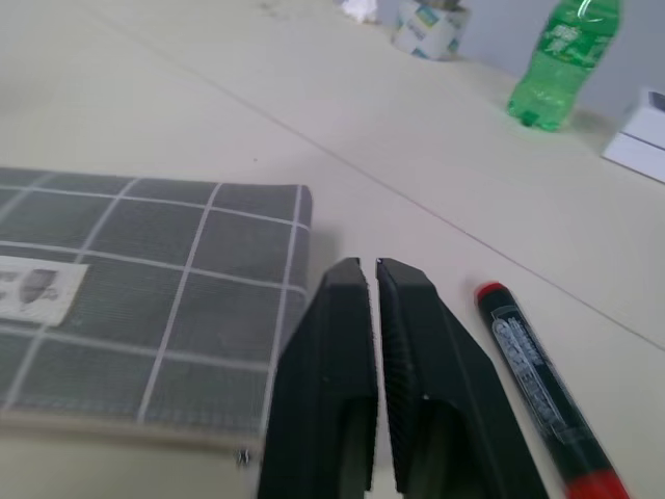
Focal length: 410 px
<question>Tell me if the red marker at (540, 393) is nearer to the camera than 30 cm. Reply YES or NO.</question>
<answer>YES.</answer>
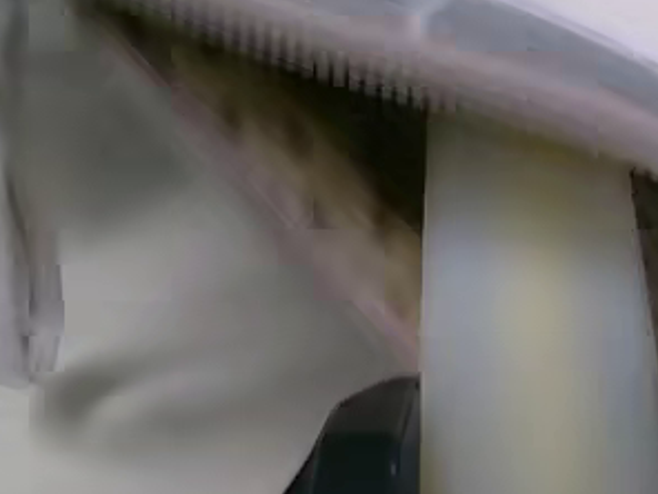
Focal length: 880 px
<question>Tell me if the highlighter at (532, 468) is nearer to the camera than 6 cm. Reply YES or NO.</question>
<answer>NO.</answer>
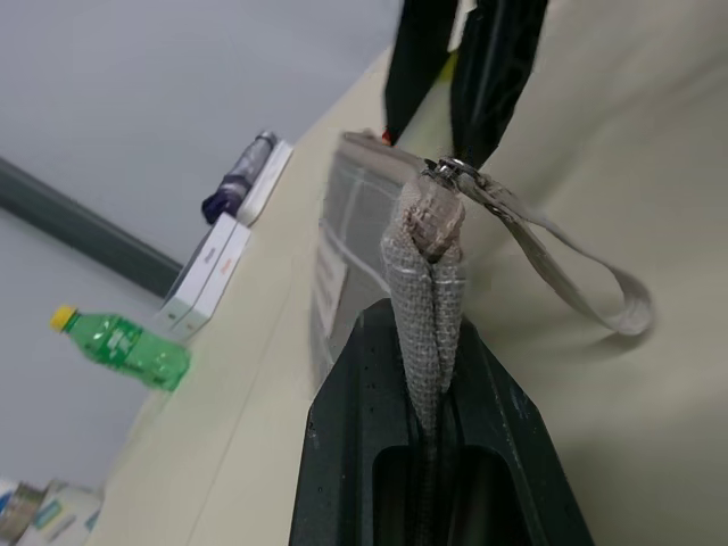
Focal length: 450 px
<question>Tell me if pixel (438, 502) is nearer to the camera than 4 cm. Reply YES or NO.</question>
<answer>NO.</answer>
